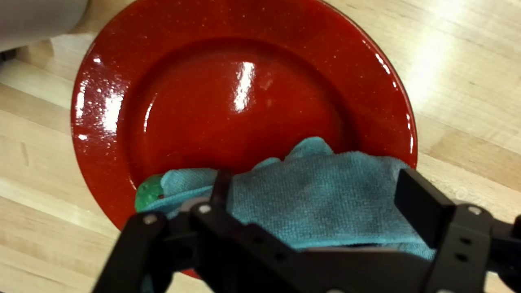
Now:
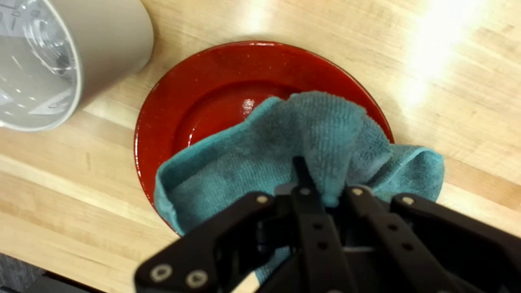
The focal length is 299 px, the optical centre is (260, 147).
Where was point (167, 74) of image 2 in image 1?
[105, 28]
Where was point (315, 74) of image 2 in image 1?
[305, 24]
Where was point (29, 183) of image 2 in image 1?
out of view
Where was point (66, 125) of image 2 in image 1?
out of view
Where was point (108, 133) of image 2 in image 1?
[45, 116]
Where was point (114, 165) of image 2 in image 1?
[56, 159]
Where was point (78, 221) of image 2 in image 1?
[20, 229]
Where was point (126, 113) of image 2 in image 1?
[64, 89]
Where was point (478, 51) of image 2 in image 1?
out of view
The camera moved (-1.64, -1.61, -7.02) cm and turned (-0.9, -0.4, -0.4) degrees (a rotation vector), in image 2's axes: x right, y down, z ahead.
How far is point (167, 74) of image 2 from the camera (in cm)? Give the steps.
Same point in image 1: (105, 28)
Lens distortion: small
Corrected for the turn = (105, 28) rotated by (0.9, 0.4, 0.4) degrees = (108, 22)
Parallax in x = 108 - 167 = -59 px
Pixels from centre = 108 - 260 = -152 px
Depth = (focal length * move right - pixels from centre * move ahead) / parallax = (299 * (-1.64) - (-152) * (-7.02)) / (-59) = (-490.36 - 1067.04) / (-59) = -1557.4 / (-59) = 26.4 cm
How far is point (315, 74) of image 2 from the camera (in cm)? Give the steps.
Same point in image 1: (305, 24)
Lens distortion: small
Corrected for the turn = (305, 24) rotated by (0.9, 0.4, 0.4) degrees = (308, 19)
Parallax in y = 19 - 74 = -55 px
Pixels from centre = 19 - 147 = -128 px
Depth = (focal length * move down - pixels from centre * move ahead) / parallax = (299 * (-1.61) - (-128) * (-7.02)) / (-55) = (-481.39 - 898.56) / (-55) = -1379.95 / (-55) = 25.1 cm
